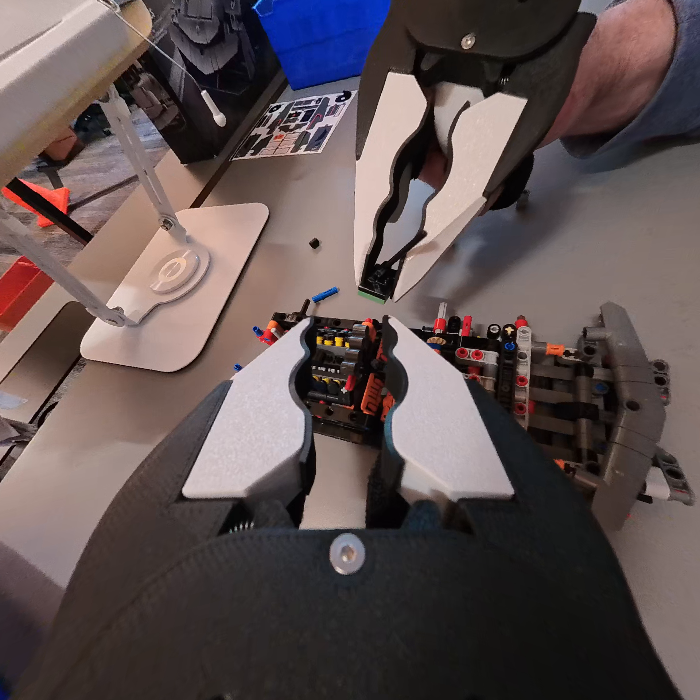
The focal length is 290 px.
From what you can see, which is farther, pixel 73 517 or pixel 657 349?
pixel 73 517

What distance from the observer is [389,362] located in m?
0.107

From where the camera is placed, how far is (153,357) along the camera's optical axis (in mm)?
283

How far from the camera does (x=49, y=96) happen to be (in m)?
0.181

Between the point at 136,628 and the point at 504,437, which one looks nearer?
the point at 136,628

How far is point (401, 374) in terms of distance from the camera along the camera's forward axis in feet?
0.320

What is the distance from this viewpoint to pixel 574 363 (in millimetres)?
169

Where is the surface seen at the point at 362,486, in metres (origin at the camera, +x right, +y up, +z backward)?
(0.008, -0.086, -0.184)

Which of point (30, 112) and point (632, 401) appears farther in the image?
point (30, 112)

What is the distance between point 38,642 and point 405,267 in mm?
330

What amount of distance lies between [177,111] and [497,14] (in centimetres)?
45.2

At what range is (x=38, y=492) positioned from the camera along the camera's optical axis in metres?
0.247

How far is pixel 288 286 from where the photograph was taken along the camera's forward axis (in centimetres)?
28.3

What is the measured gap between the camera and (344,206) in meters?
0.318

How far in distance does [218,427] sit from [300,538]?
0.127 feet

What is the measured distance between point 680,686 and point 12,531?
0.422 metres

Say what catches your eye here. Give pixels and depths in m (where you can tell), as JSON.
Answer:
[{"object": "lego build", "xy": [473, 374]}, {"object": "counter", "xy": [164, 416], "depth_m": 0.251}]

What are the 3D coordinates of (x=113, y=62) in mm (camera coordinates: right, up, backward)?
(-177, 215, -220)
